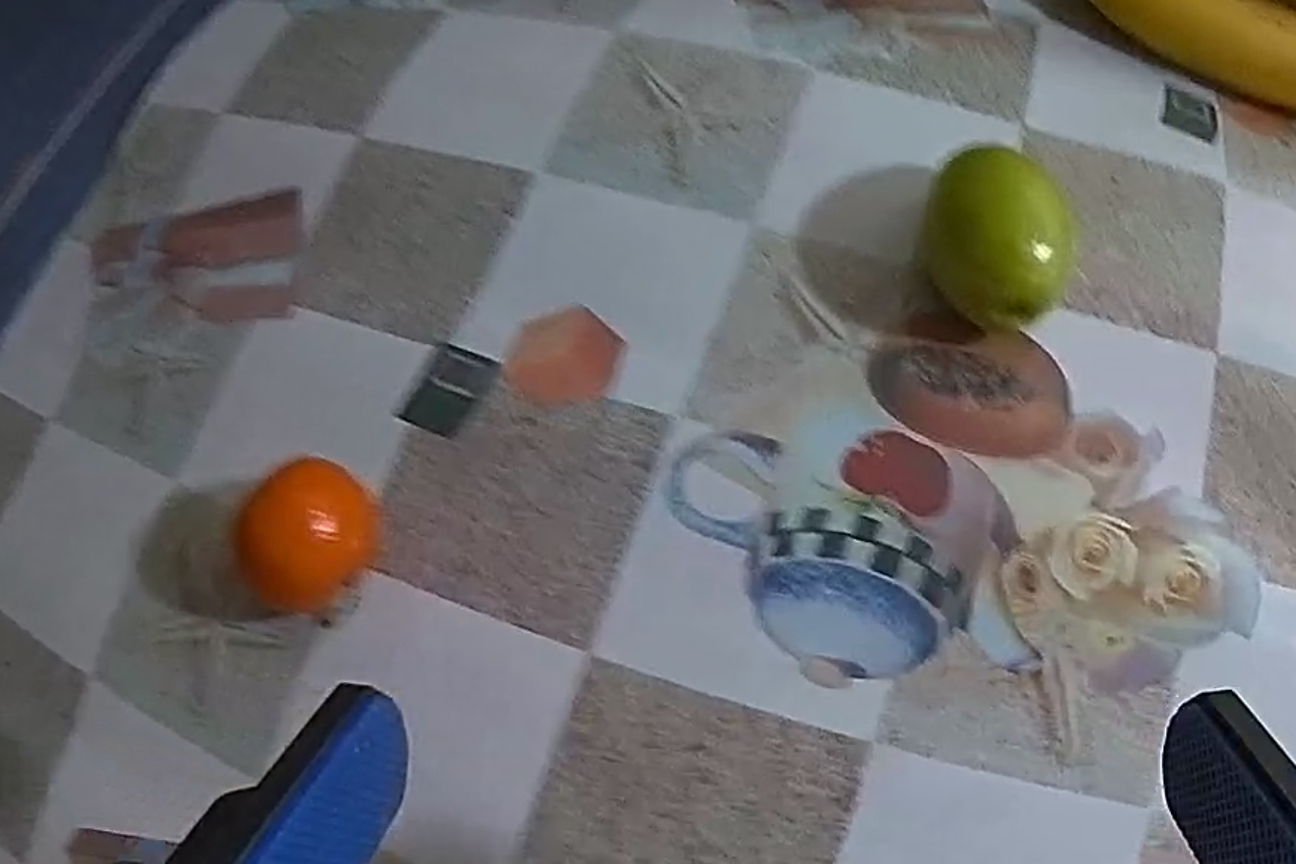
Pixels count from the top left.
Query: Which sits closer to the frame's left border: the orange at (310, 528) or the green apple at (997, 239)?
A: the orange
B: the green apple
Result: A
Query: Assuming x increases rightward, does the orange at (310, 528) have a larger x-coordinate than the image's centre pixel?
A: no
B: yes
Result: A
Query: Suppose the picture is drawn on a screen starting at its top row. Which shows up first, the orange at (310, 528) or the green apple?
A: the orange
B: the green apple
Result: B
